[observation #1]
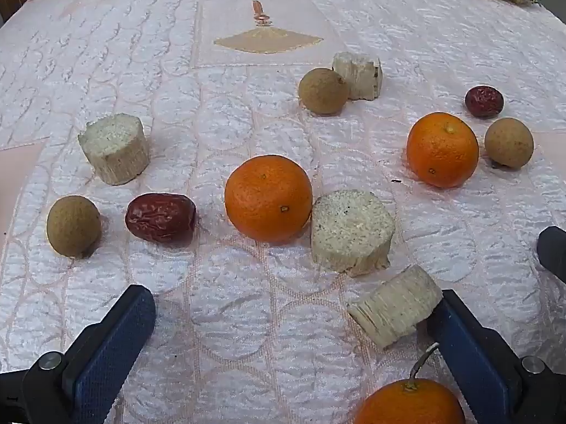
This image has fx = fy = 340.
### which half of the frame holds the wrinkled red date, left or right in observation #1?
left

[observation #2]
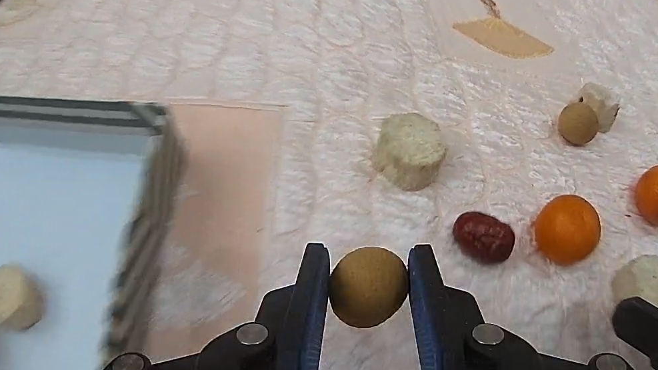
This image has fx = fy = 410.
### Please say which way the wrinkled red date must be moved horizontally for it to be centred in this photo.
left

